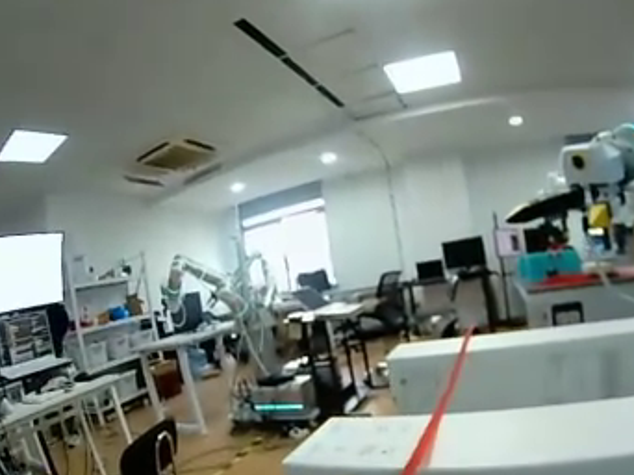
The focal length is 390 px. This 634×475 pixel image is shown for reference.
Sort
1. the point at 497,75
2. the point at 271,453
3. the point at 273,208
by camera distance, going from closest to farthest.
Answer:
1. the point at 271,453
2. the point at 497,75
3. the point at 273,208

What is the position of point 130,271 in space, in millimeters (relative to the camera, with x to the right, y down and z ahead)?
(-2350, 308, 4517)

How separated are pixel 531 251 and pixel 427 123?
2.058 metres

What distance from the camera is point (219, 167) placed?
468.0 centimetres

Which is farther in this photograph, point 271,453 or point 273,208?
point 273,208

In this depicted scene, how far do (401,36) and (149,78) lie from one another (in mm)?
1835

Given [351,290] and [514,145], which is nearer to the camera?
[514,145]

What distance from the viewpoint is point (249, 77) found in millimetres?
2919

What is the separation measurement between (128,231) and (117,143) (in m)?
1.692

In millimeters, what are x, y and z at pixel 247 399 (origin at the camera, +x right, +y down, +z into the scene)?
(-580, 1200, 2813)

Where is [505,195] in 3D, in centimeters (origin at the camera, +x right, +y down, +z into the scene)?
(246.0, -63.2, 482.0)

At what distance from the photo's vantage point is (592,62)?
276.4cm

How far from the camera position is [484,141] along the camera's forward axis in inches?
192.33

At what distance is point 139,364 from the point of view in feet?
14.070

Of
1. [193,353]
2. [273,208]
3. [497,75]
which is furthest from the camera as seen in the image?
[273,208]

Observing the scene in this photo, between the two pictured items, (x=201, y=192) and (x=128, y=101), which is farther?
(x=201, y=192)

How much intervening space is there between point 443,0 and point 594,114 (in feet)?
9.791

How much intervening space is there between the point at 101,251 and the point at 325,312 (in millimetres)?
3353

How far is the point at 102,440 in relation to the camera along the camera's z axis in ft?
9.423

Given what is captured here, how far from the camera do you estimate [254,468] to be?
6.414ft

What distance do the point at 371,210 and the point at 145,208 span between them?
3186 mm

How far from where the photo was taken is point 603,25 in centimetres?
215.0

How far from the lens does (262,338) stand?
285.7cm
